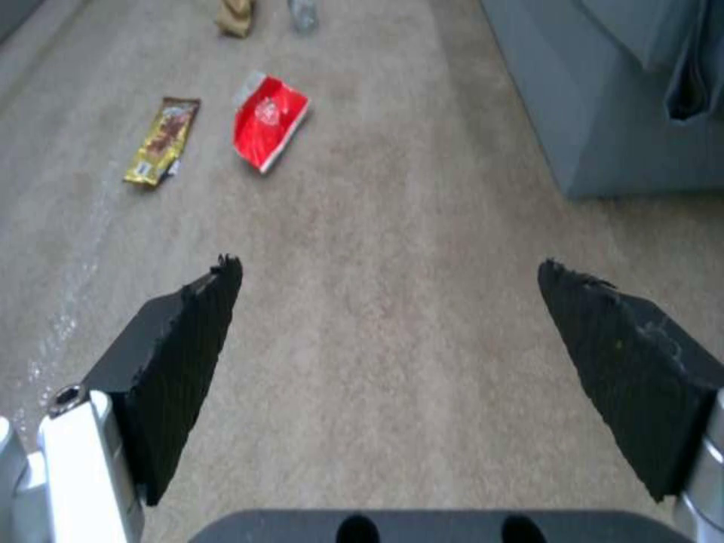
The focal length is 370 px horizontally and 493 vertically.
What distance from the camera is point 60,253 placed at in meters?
0.55

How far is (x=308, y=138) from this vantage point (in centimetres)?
64.1

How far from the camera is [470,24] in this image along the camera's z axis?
2.615 ft

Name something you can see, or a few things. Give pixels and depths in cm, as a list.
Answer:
- red wrapper (268, 121): 61.4 cm

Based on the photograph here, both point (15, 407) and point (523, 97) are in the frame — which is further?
point (523, 97)

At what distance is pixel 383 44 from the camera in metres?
0.79

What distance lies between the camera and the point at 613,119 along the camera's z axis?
0.43 metres

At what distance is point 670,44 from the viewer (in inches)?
13.27

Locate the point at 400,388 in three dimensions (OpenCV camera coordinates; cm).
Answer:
(4.1, 9.5, 40.4)

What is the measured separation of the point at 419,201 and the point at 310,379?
25.6 cm

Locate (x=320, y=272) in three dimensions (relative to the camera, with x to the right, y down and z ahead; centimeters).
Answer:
(-5.7, -0.1, 49.2)

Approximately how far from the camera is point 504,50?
69.7 cm

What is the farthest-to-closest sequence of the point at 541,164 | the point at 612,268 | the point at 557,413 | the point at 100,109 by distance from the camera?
the point at 100,109
the point at 541,164
the point at 612,268
the point at 557,413

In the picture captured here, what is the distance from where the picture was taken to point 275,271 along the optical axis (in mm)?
498

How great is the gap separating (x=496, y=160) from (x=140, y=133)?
648 millimetres

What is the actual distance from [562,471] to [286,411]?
0.28 metres

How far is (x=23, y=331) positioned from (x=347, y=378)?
0.44 m

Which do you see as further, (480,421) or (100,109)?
(100,109)
